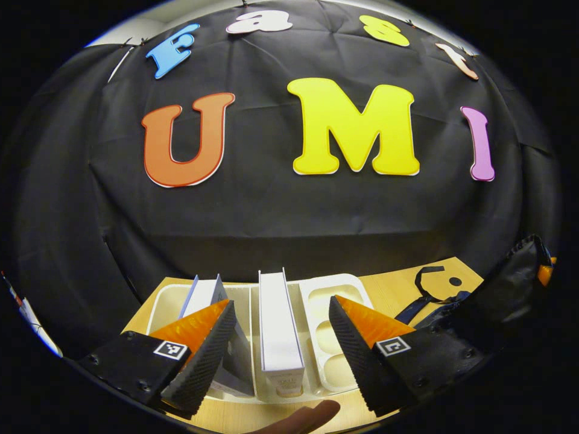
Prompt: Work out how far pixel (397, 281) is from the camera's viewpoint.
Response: About 0.481 m.

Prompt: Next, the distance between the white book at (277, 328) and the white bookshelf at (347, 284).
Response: Looks like 0.166 m.

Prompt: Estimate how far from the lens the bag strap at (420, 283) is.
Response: The depth is 0.445 m.

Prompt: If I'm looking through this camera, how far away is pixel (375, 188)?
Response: Around 0.434 m.

